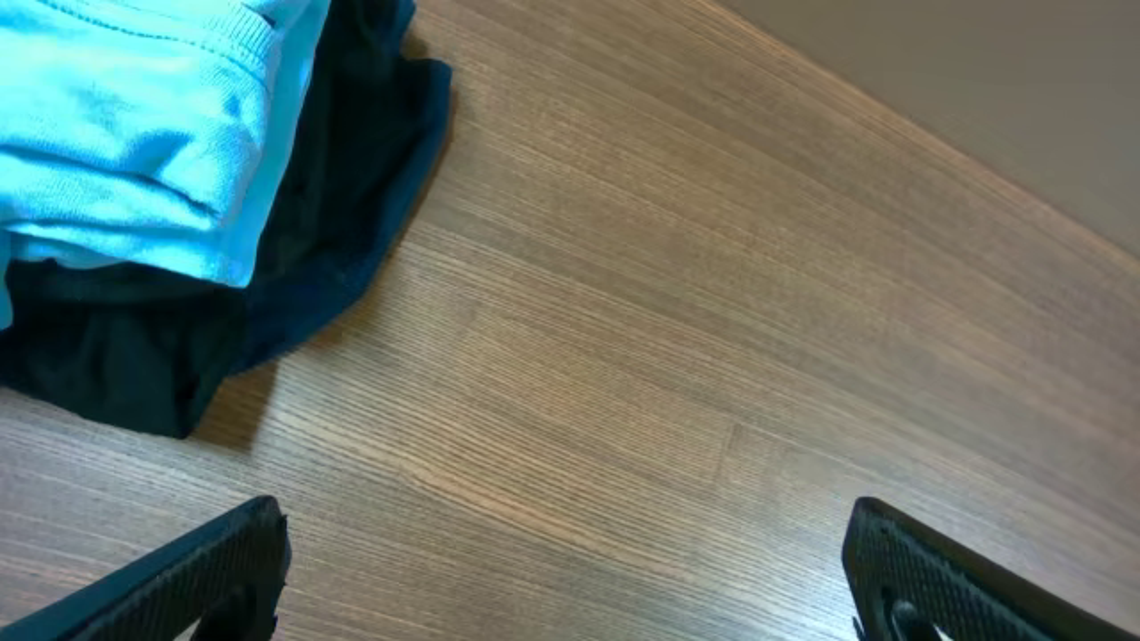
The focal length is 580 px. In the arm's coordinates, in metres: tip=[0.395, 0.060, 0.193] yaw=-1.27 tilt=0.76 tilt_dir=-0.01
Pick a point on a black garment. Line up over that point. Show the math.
Black garment: at (129, 337)
Where the gripper would land: (451, 490)
Error right in the picture ≈ -0.124 m
Error up in the picture ≈ 0.054 m
Picture right, in the arm's axes = (cos(yaw), sin(yaw)) = (cos(-1.27), sin(-1.27)) = (0.296, -0.955)
Picture up, in the arm's axes = (-sin(yaw), cos(yaw)) = (0.955, 0.296)
Move = error right × picture right + error up × picture up = -0.124 × (0.296, -0.955) + 0.054 × (0.955, 0.296) = (0.015, 0.134) m
New position = tip + move = (0.395, 0.060) + (0.015, 0.134) = (0.410, 0.194) m
Length of the move = √(0.015² + 0.134²) = 0.135 m
Already lined up (within 0.02 m)? 0.135 ≥ 0.02, so no
